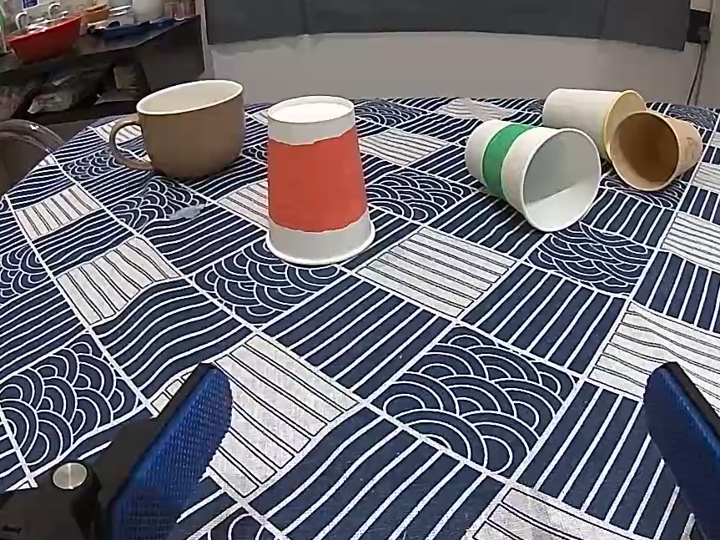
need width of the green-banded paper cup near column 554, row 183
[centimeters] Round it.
~10 centimeters

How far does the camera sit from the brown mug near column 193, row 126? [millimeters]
~383 millimeters

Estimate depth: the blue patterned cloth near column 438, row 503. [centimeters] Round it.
~18 centimeters

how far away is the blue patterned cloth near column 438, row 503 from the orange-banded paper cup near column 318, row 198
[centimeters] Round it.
~19 centimeters

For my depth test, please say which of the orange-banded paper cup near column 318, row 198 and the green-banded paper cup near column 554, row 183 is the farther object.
The green-banded paper cup

